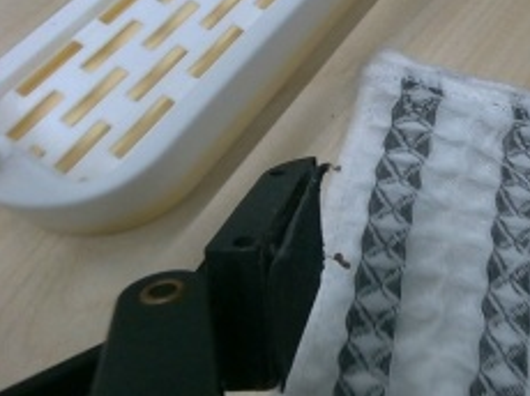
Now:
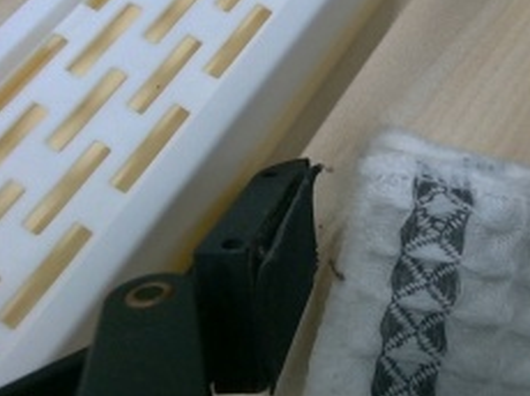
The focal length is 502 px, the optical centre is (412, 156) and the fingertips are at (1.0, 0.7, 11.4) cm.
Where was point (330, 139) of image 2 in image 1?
[341, 62]
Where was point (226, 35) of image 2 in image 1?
out of view
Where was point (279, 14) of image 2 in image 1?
out of view
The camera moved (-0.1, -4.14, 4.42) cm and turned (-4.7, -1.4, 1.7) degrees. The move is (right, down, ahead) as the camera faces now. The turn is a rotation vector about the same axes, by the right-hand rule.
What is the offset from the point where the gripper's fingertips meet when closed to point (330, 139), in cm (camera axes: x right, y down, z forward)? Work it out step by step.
Same point in image 1: (341, 62)
Lens distortion: small
With the camera's turn undone = (341, 62) rotated by (4.7, 1.4, -1.7) degrees = (349, 21)
Disparity in y = 21 - 139 = -118 px
Pixels from centre = 21 - 156 = -135 px
Depth = (focal length * move down - pixels from centre * move ahead) / disparity = (502 * (-4.14) - (-135) * 4.42) / (-118) = (-2078.28 - (-596.7)) / (-118) = -1481.58 / (-118) = 12.6 cm
Right of the camera = (x - centre x) * depth / focal length = (330 - 412) * 12.6 / 502 = -2.1 cm
Down from the camera = (y - centre y) * depth / focal length = (139 - 156) * 12.6 / 502 = -0.4 cm
Offset = (right, down, depth) - fingertips = (-2.1, -0.4, 12.6) - (1.0, 0.7, 11.4) = (-3.1, -1.1, 1.2) cm
Between the fingers? maybe
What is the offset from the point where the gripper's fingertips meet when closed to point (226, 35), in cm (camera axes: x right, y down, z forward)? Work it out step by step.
Same point in image 1: out of view, so can't triangulate
Depth: about 11.9 cm
Right of the camera = (x - centre x) * depth / focal length = (226 - 412) * 11.9 / 502 = -4.4 cm
Down from the camera = (y - centre y) * depth / focal length = (35 - 156) * 11.9 / 502 = -2.9 cm
Offset = (right, down, depth) - fingertips = (-4.4, -2.9, 11.9) - (1.0, 0.7, 11.4) = (-5.4, -3.6, 0.5) cm
Between the fingers? no
